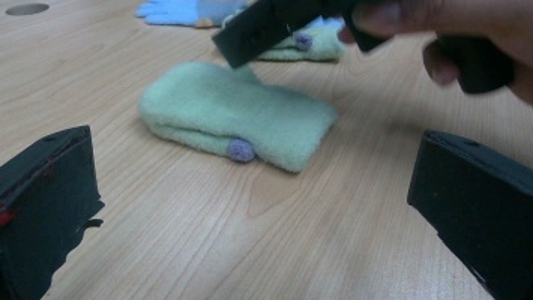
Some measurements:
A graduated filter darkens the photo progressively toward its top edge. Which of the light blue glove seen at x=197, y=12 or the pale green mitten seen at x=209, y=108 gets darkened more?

the light blue glove

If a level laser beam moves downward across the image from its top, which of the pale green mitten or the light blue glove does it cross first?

the light blue glove

